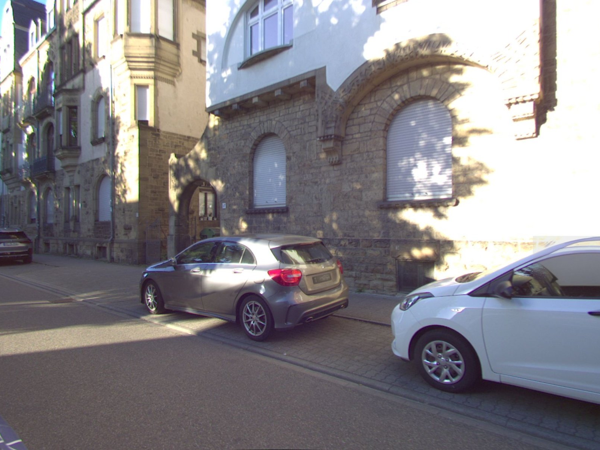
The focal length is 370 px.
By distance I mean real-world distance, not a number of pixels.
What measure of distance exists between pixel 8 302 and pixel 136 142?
8.45 m

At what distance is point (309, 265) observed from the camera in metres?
5.17

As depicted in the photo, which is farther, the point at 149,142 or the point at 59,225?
the point at 59,225

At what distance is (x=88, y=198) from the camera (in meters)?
17.6

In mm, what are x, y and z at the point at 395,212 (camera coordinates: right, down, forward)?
(1971, -249, 7860)

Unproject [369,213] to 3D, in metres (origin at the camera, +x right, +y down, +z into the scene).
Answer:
(1.52, -0.25, 8.21)

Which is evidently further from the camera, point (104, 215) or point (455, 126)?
point (104, 215)

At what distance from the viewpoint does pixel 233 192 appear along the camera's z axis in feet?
36.2

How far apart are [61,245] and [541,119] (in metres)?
21.5

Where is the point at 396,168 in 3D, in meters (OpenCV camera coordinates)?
(2.04, -1.16, 8.06)

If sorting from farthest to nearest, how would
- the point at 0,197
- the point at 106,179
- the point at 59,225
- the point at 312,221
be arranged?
the point at 0,197, the point at 59,225, the point at 106,179, the point at 312,221

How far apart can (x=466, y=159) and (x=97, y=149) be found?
16.1 metres

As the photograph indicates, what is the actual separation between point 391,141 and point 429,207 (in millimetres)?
1660

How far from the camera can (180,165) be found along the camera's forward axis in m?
12.7

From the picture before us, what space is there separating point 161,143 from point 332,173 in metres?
9.57

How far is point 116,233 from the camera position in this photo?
51.4ft

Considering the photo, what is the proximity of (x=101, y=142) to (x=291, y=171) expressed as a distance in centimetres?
1151

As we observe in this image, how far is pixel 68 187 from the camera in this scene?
1965 centimetres

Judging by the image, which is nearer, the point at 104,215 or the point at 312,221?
the point at 312,221

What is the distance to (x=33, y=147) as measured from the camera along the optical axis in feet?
78.1

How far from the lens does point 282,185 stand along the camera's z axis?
395 inches

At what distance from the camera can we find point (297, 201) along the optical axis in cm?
945

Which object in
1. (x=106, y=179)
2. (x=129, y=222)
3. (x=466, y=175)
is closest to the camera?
(x=466, y=175)
